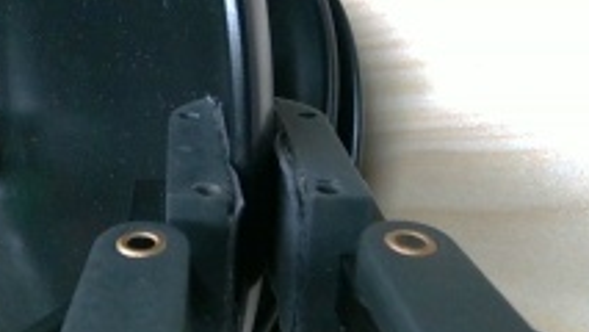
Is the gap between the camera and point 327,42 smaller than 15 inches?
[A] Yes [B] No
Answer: A
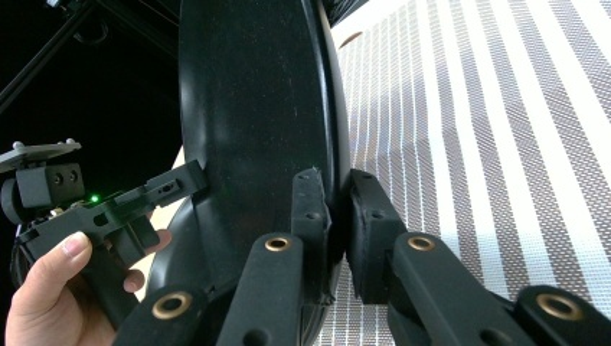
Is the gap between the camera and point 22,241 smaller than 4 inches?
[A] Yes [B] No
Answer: B
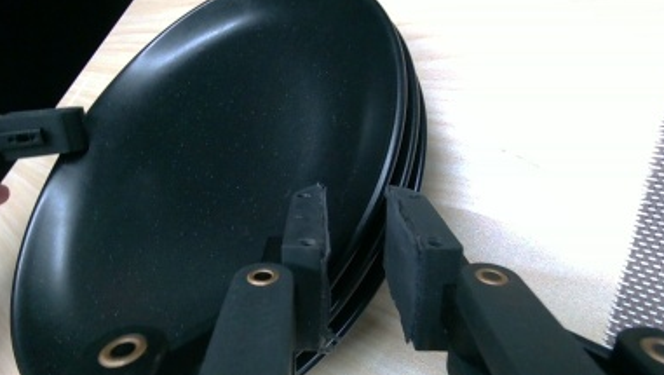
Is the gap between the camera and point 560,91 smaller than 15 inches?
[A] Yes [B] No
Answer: A
